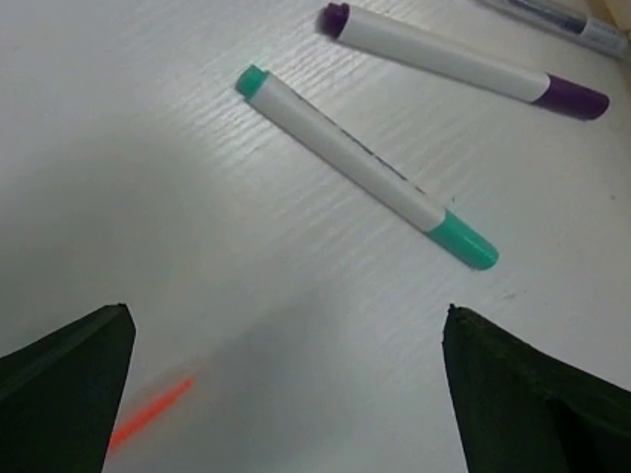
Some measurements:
### Still short of the purple-capped white marker at (355, 26) after the jaws advance 16 cm straight ahead?
A. Yes
B. No
B

### Current distance from fingertips to the blue-capped marker at (267, 94)?
A. 9.6 cm
B. 18.6 cm
C. 36.1 cm
A

### Could you tell me how far to the left or right the purple-capped white marker at (355, 26) is from the fingers?
A. 2.5 cm to the left
B. 2.5 cm to the right
B

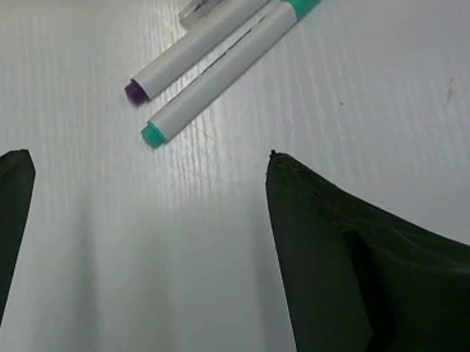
### Still short of the purple-capped marker at (241, 7) after the jaws advance 6 cm straight ahead?
A. Yes
B. No
A

### Could you tell me how far to the left or right the purple-capped marker at (241, 7) is from the fingers?
A. 4.4 cm to the left
B. 4.4 cm to the right
B

